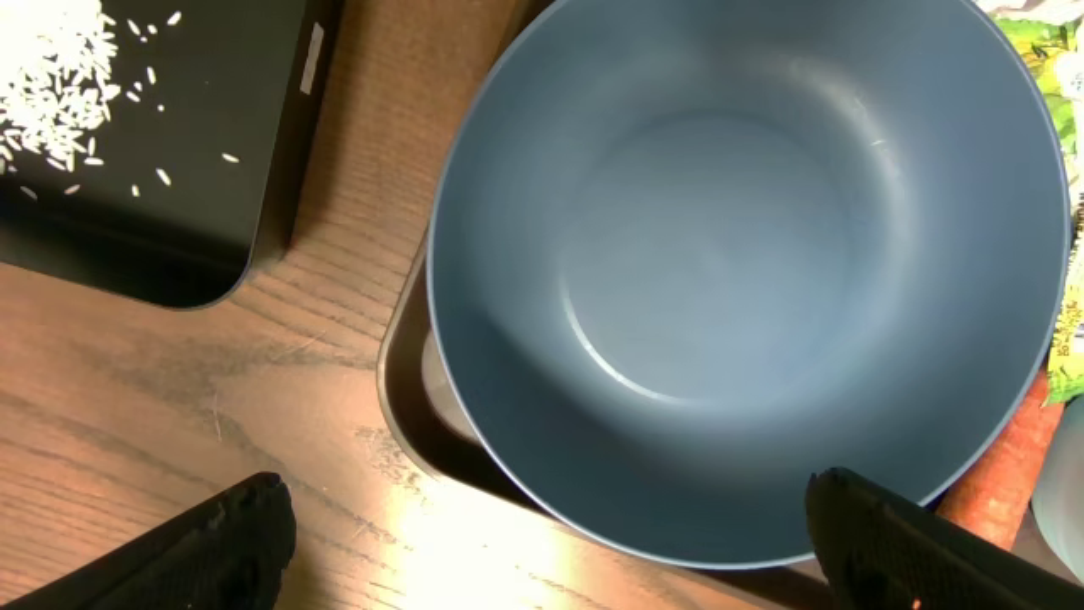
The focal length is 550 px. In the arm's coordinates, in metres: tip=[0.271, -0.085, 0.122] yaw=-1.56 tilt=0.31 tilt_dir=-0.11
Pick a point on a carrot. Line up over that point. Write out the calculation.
Carrot: at (984, 505)
Spot straight below the gripper: (532, 349)
Gap right in the image ≈ 0.179 m
Gap up in the image ≈ -0.061 m
Image right, in the arm's axes = (cos(yaw), sin(yaw)) = (cos(-1.56), sin(-1.56)) = (0.011, -1.000)
Image up, in the arm's axes = (-sin(yaw), cos(yaw)) = (1.000, 0.011)
Move = gap right · image right + gap up · image up = 0.179 · (0.011, -1.000) + (-0.061) · (1.000, 0.011) = (-0.059, -0.180) m
New position = tip + move = (0.271, -0.085) + (-0.059, -0.180) = (0.212, -0.265) m
Distance to move = √((-0.059)² + (-0.180)²) = 0.189 m
Lined up before moving (within 0.02 m)? 0.189 ≥ 0.02, so no
